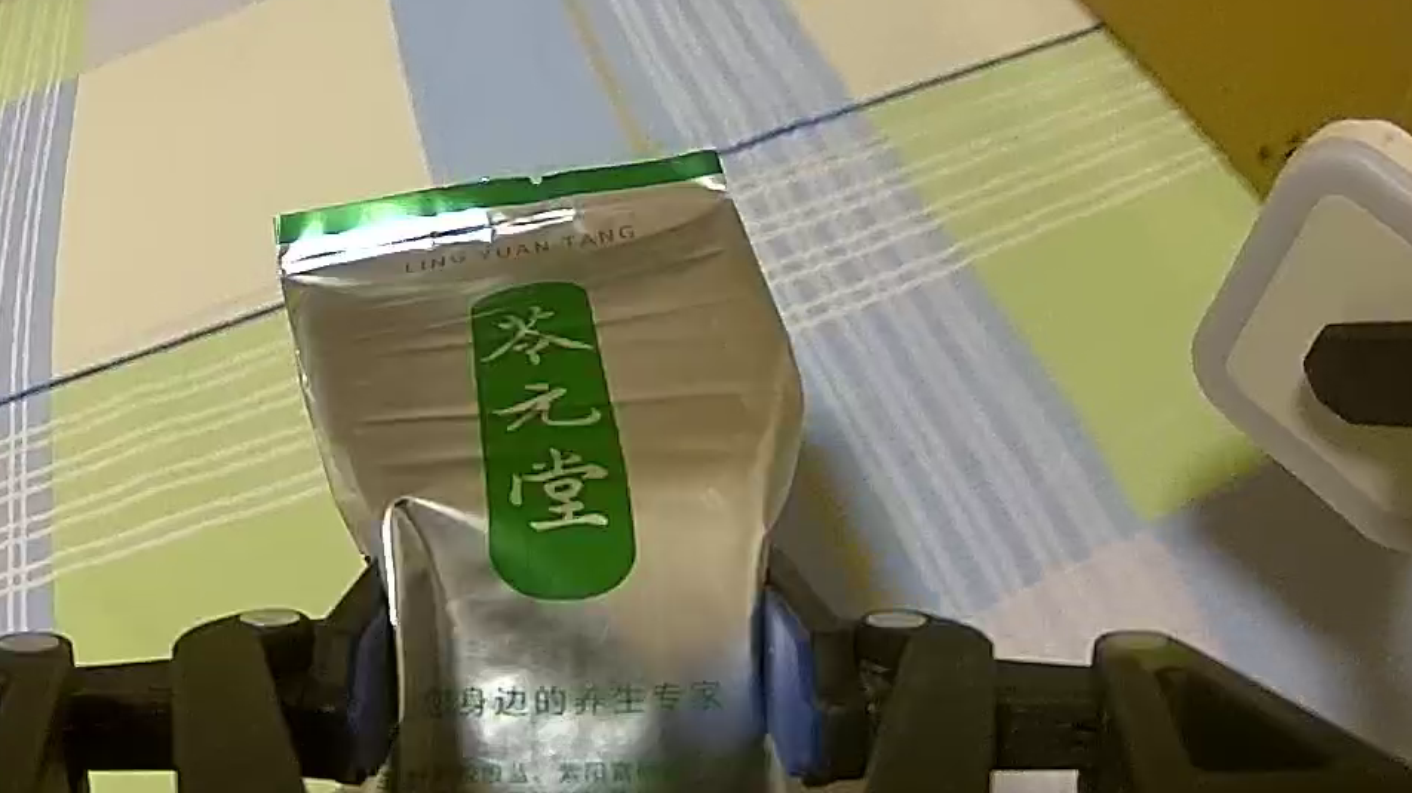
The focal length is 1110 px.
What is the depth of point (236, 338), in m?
0.348
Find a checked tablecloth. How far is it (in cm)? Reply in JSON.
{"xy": [195, 131], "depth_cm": 41.4}
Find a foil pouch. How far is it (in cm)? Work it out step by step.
Position in the image: (558, 427)
Edge pixels: (380, 567), (787, 495)
Apparent size = sqrt((787 - 380)**2 + (567 - 495)**2) = 413 px
Physical size ~ 5.4 cm
Depth = focal length * physical size / apparent size = 1110 * 5.4 / 413 = 14.5 cm
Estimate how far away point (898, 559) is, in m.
0.268
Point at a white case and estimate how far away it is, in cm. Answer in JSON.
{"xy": [1345, 254], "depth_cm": 15.1}
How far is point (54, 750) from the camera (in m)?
0.078
